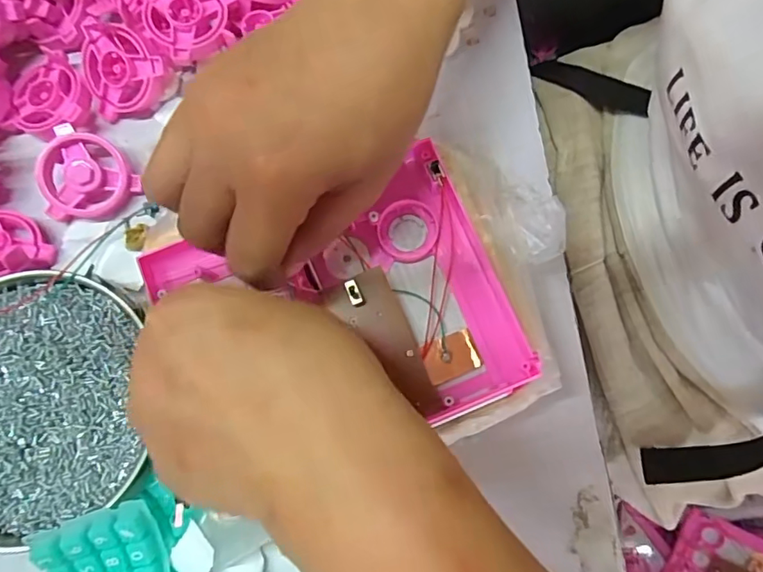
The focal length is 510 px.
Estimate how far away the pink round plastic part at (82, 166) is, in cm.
30.3
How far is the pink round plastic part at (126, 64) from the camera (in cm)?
31.2
